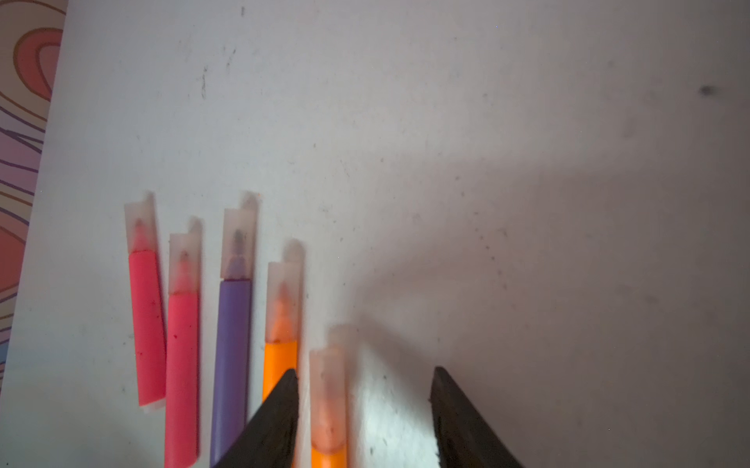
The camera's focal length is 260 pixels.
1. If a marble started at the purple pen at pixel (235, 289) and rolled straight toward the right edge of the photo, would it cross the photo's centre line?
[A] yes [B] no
A
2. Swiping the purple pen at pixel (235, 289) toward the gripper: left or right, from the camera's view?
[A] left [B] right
B
